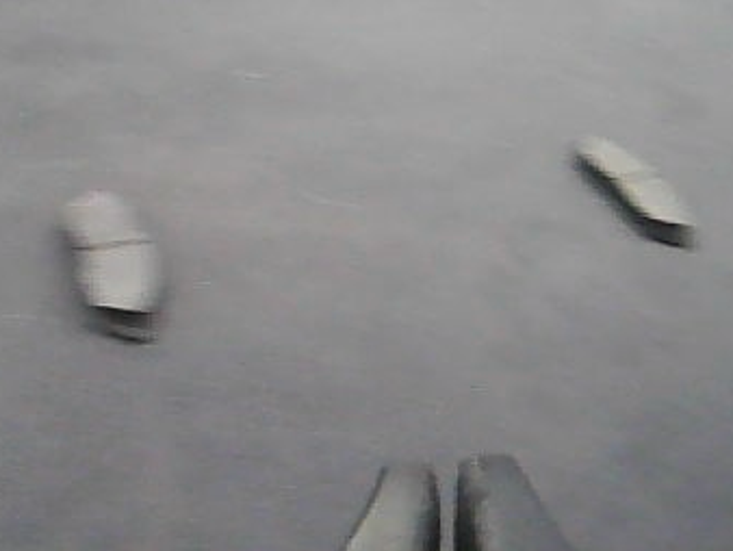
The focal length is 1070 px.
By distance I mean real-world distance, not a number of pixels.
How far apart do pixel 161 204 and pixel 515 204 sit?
212 millimetres

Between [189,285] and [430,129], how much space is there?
228 millimetres

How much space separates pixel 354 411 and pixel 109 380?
114mm

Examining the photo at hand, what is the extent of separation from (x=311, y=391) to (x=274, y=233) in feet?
0.410

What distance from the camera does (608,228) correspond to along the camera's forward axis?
651mm

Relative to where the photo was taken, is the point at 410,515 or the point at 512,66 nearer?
the point at 410,515

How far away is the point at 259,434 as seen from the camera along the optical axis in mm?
491

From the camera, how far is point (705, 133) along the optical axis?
2.488ft

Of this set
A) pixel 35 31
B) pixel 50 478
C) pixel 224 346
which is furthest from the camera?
pixel 35 31

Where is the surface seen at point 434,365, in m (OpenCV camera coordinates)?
(0.035, 0.046, 0.540)

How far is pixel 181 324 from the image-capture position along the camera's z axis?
54.1 centimetres

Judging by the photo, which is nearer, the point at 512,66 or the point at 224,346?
the point at 224,346

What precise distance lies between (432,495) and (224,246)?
1.616ft

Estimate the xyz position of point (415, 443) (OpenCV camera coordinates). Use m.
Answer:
(0.023, 0.078, 0.497)

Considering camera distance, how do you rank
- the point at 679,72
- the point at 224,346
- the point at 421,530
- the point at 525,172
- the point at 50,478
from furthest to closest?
1. the point at 679,72
2. the point at 525,172
3. the point at 224,346
4. the point at 50,478
5. the point at 421,530

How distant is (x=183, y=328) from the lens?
1.772ft

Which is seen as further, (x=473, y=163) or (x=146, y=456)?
(x=473, y=163)

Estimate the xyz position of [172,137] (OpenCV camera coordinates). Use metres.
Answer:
(-0.120, -0.086, 0.674)

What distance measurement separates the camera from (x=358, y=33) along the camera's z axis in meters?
0.818

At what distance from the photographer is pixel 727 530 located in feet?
1.579

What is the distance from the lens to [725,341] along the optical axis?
0.579 m

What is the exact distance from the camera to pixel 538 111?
0.756 metres

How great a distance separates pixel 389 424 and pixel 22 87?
13.88 inches
